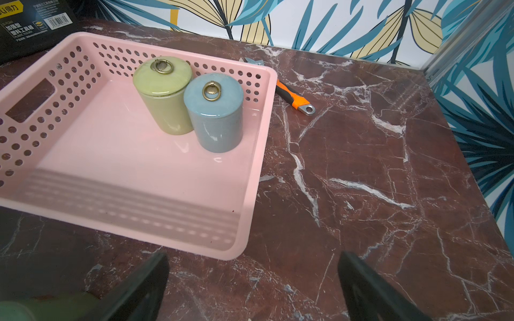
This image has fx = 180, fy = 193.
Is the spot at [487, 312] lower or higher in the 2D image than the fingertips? lower
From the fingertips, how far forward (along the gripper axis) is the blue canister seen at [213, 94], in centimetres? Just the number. 18
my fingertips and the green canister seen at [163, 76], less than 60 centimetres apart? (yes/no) yes
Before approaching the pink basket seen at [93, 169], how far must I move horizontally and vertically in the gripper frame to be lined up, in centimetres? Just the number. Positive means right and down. [-24, 5]
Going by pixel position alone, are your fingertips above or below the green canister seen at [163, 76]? below
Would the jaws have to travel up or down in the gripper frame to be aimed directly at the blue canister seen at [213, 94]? up
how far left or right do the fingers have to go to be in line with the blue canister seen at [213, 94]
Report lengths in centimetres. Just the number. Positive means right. -5
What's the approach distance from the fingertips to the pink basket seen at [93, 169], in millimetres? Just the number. 172
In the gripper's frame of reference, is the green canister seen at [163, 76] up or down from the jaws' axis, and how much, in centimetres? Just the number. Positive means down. -7
